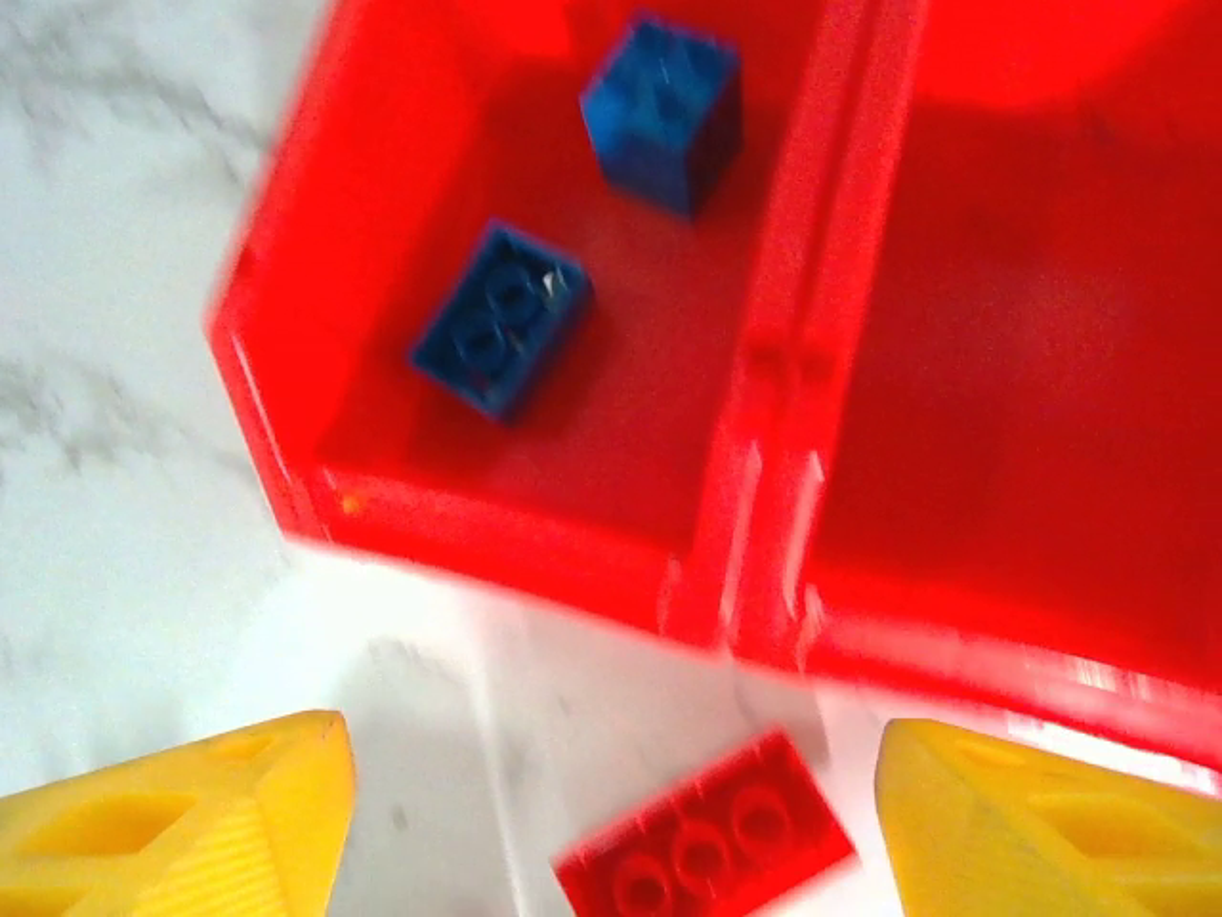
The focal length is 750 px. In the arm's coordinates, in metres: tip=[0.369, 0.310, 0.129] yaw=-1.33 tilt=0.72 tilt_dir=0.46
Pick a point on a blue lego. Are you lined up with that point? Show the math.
Blue lego: pixel (663, 104)
Spot straight below the gripper: (697, 712)
Gap right in the image ≈ -0.001 m
Gap up in the image ≈ 0.153 m
Image right, in the arm's axes = (cos(yaw), sin(yaw)) = (cos(-1.33), sin(-1.33)) = (0.238, -0.971)
Image up, in the arm's axes = (-sin(yaw), cos(yaw)) = (0.971, 0.238)
Move = gap right · image right + gap up · image up = -0.001 · (0.238, -0.971) + 0.153 · (0.971, 0.238) = (0.148, 0.037) m
New position = tip + move = (0.369, 0.310) + (0.148, 0.037) = (0.517, 0.347) m
Length of the move = √(0.148² + 0.037²) = 0.153 m
Lined up (within 0.02 m)? 0.153 ≥ 0.02, so no
